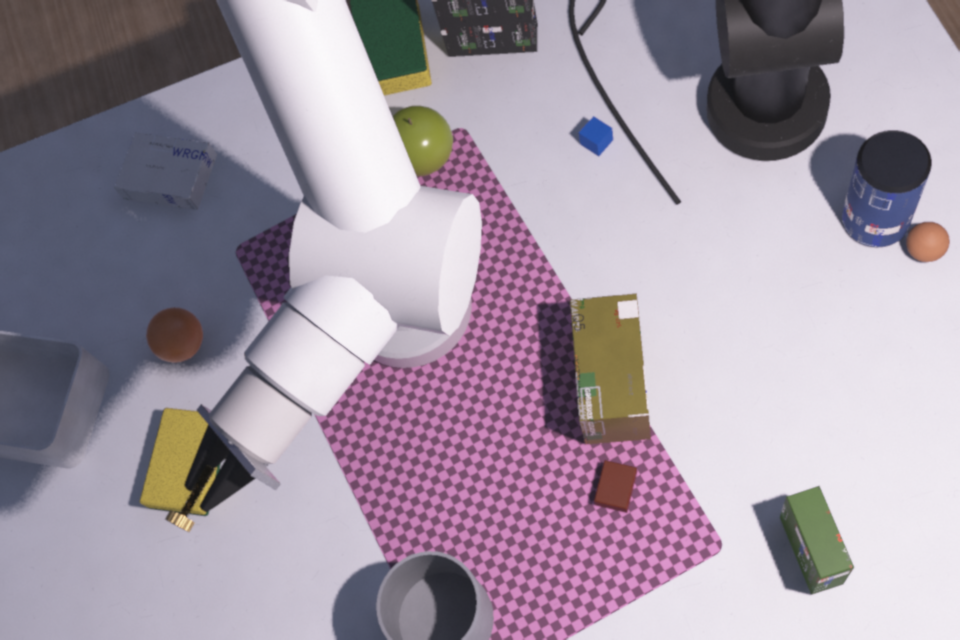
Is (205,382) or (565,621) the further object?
(205,382)

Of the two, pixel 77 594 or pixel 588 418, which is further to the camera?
pixel 77 594

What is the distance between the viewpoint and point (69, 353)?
1.286 m

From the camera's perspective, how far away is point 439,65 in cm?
139.0

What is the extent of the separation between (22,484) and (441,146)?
0.552 meters

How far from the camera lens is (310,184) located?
823 millimetres

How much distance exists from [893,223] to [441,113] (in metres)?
0.492

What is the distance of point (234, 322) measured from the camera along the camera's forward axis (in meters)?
1.305

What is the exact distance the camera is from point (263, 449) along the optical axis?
2.756 feet

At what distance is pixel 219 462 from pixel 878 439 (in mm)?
624

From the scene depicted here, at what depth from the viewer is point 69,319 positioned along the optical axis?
1336 millimetres

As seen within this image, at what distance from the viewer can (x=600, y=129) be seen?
51.14 inches

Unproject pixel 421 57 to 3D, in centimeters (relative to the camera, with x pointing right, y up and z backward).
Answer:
(-6.4, 28.6, -135.4)

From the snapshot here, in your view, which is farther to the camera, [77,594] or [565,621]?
[77,594]

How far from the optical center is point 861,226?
3.940 feet

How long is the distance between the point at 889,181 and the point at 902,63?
243 mm

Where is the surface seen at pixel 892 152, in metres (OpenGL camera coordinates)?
(0.377, 0.153, -1.134)

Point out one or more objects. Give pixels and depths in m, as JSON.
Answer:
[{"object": "ball", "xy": [174, 334], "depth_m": 1.250}, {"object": "block", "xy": [615, 486], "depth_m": 1.160}]
